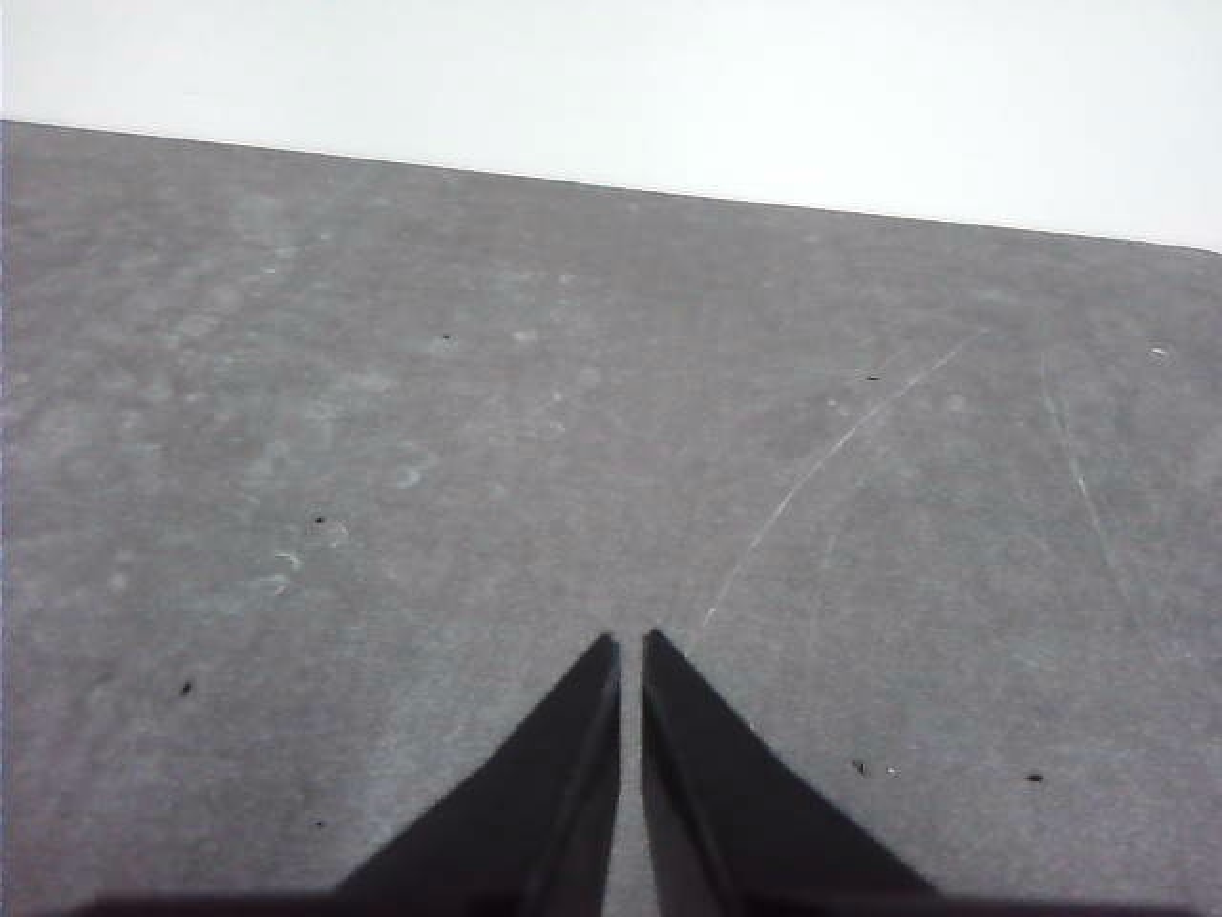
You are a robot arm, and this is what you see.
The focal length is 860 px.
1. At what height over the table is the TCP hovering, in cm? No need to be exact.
12 centimeters
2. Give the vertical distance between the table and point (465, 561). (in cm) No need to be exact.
0 centimeters
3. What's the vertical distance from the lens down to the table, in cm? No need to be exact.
21 centimeters
